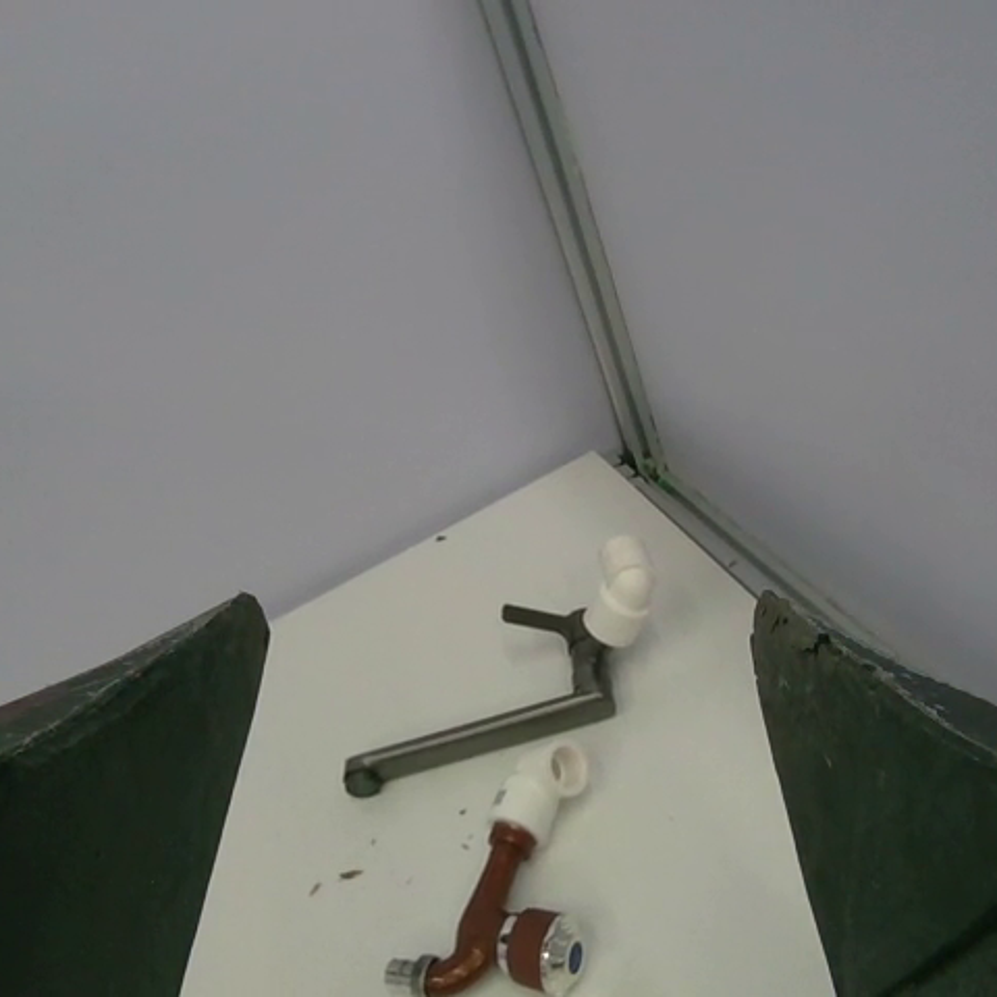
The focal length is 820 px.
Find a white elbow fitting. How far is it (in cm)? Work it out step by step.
Pixel: (615, 617)
Endpoints: (609, 644), (636, 539)
Apparent size = √((636 - 609)² + (644 - 539)²) = 108 px
True size ≈ 7.1 cm
Distance from the camera = focal length × true size / apparent size = 820 × 7.1 / 108 = 53.9 cm
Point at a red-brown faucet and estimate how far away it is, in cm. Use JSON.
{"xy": [536, 946], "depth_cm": 40.3}
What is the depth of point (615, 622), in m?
0.529
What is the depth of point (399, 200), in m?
0.657
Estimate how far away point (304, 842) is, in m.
0.548
